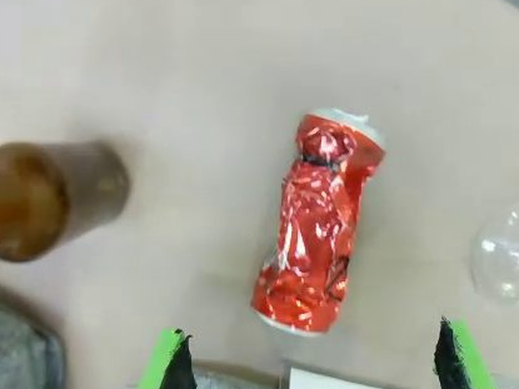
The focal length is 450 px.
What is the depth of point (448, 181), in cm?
29.8
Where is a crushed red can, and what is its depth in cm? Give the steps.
Location: (317, 224)
Endpoints: (281, 210), (355, 231)
Apparent span = sqrt((355 - 281)^2 + (231 - 210)^2) = 77 px
Physical span: about 4.4 cm
Distance from the camera = focal length * physical span / apparent span = 450 * 4.4 / 77 = 25.7 cm
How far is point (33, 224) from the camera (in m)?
0.161
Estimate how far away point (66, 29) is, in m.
0.261
